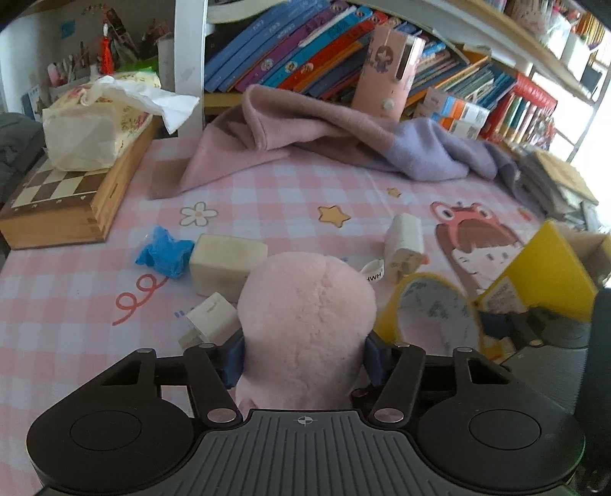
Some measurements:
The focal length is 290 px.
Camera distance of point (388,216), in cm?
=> 32.0 cm
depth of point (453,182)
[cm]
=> 42.0 cm
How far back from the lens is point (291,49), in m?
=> 0.367 m
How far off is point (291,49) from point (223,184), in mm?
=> 273 mm
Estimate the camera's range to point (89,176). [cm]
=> 21.2 cm
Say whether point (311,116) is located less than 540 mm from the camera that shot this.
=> yep
